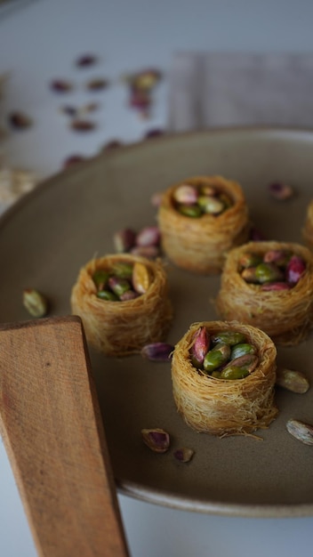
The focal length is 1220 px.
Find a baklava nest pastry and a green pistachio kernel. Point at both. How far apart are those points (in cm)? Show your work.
Baklava nest pastry: at (225, 378), depth ≈ 52.7 cm
Green pistachio kernel: at (229, 337), depth ≈ 54.0 cm
Offset across the image ≈ 1.7 cm
Depth offset = 54.0 − 52.7 = 1.3 cm
Straight-line distance = √(offset across the image² + depth offset²) = √(1.7² + 1.3²) = 2.1 cm
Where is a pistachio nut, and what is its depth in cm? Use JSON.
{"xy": [200, 346], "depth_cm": 53.6}
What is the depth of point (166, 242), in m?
0.643
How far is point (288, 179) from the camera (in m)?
0.699
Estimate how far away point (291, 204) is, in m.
0.682
